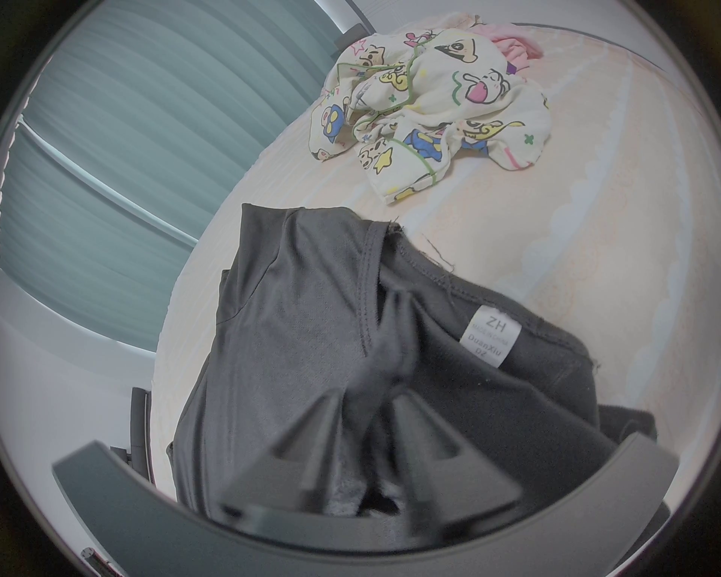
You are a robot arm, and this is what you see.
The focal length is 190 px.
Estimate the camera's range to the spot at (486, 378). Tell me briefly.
Estimated at 6.5 cm.
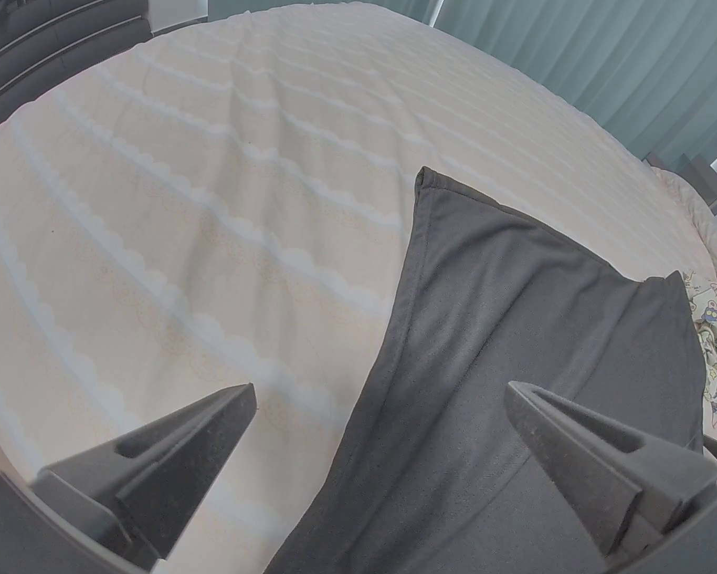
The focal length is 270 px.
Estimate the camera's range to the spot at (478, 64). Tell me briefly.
Estimated at 61.5 cm.
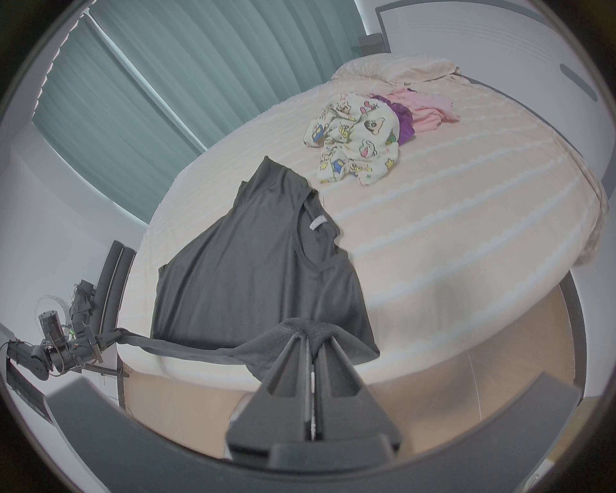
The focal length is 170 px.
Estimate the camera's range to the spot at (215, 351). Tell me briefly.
Estimated at 22.2 cm.
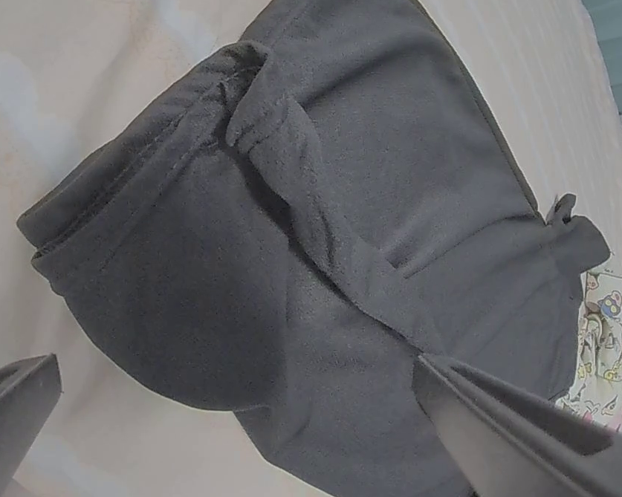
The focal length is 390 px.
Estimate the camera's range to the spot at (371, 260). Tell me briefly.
Estimated at 18.8 cm.
